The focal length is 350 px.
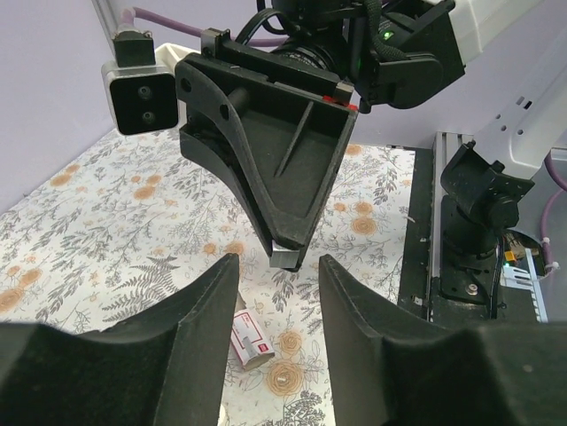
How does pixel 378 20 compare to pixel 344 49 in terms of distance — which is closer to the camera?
pixel 378 20

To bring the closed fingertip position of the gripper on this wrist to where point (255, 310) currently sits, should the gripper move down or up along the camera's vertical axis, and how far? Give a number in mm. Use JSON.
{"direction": "down", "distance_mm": 101}

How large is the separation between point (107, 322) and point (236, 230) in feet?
0.724

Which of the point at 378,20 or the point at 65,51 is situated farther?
the point at 65,51

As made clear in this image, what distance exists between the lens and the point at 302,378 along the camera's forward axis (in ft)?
1.240

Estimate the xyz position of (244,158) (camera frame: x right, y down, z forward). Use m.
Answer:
(-0.019, -0.028, 0.164)

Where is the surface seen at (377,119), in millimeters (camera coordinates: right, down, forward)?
(199, -212, 743)

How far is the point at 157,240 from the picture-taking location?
55.0 cm

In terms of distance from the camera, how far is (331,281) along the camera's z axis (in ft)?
0.363

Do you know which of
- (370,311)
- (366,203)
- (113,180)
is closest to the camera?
(370,311)

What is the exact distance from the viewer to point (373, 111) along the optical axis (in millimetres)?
735

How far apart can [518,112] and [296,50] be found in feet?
0.869

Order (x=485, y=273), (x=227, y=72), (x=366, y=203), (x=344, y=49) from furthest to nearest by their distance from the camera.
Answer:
(x=366, y=203)
(x=485, y=273)
(x=344, y=49)
(x=227, y=72)

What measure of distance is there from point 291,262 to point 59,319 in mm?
449

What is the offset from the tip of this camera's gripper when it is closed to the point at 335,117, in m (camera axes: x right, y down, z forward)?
(0.029, -0.070, 0.029)

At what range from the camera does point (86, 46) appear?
737 mm

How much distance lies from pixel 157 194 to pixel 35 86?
320 mm

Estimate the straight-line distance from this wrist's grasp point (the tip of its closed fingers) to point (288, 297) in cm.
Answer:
31.8

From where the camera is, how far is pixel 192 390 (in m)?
0.076

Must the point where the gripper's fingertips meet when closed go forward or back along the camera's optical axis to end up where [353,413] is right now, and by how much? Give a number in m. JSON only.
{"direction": "back", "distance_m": 0.071}

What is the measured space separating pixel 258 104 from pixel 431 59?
141 mm

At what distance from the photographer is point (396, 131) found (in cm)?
74.9

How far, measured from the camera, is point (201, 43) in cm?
19.1

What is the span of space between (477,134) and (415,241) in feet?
0.593

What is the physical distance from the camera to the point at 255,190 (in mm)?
156

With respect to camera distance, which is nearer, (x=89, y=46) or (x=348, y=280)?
(x=348, y=280)

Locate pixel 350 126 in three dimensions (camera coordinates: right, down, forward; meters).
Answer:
(0.033, -0.047, 0.176)
